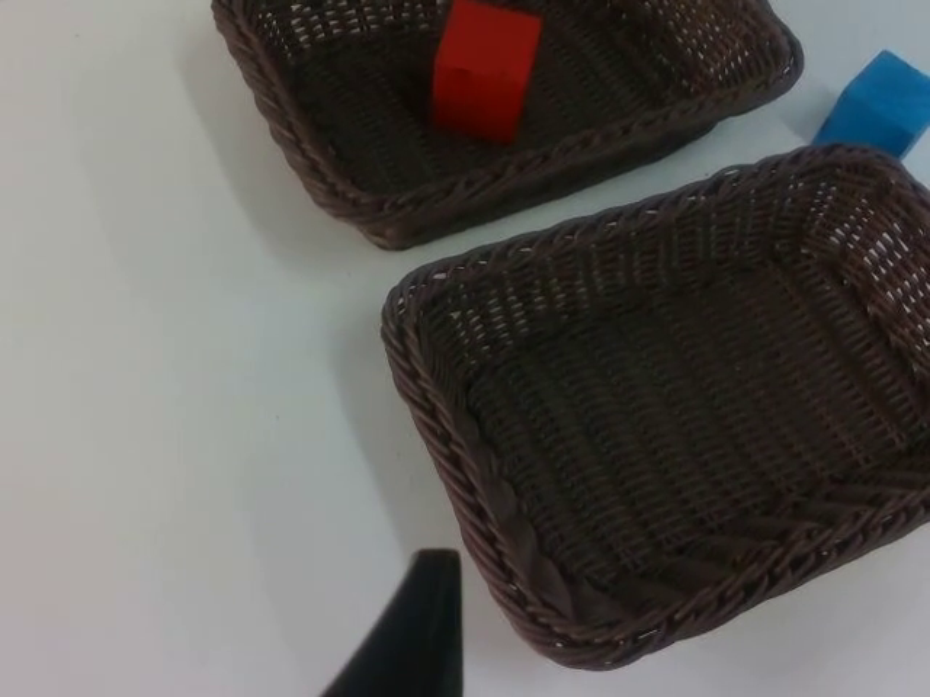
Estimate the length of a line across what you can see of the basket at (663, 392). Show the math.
Physical size ≈ 19.6 cm
Opposite edges: (635, 205), (761, 600)
Size in pixels = √((761 - 635)² + (600 - 205)²) = 415 px
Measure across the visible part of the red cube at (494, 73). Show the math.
Physical size ≈ 4.9 cm
Opposite edges: (437, 59), (527, 81)
Size in pixels = √((527 - 437)² + (81 - 59)²) = 93 px
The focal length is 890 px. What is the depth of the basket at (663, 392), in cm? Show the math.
Depth = focal length · physical size / size in pixels = 890 · 19.6 / 415 = 42.0 cm
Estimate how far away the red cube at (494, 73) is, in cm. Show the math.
Depth = focal length · physical size / size in pixels = 890 · 4.9 / 93 = 46.9 cm
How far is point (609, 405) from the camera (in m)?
0.444
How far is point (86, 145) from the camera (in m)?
0.508
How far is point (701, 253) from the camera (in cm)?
47.0
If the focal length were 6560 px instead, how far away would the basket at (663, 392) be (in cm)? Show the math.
Depth = focal length · physical size / size in pixels = 6560 · 19.6 / 415 = 309.8 cm
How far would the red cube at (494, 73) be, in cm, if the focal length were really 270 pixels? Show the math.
Depth = focal length · physical size / size in pixels = 270 · 4.9 / 93 = 14.2 cm
